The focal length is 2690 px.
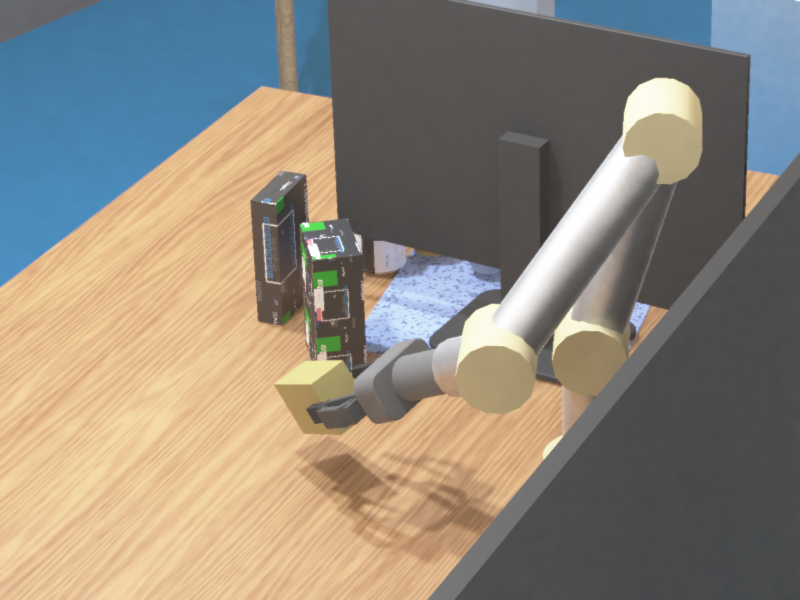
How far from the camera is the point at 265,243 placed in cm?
334.4

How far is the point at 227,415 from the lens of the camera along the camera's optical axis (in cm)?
320.0

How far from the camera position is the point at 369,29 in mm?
3258

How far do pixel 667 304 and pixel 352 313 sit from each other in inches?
14.80

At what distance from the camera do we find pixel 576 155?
10.427 feet

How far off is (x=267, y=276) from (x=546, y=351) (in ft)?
1.20

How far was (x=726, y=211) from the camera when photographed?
10.177 feet

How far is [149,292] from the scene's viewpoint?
11.429 feet

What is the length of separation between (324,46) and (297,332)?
267.1 centimetres

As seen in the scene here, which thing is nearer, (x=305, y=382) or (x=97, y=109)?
(x=305, y=382)

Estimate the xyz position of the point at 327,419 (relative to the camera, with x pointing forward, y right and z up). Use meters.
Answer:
(2.952, -0.079, -0.131)

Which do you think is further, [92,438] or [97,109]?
[97,109]

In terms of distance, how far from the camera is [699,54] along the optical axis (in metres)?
3.03

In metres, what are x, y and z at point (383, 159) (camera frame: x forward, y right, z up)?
(3.332, -0.020, 0.174)

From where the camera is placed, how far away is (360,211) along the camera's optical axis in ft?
11.11

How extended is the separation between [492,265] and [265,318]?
30.3 cm

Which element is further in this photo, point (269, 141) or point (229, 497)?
point (269, 141)
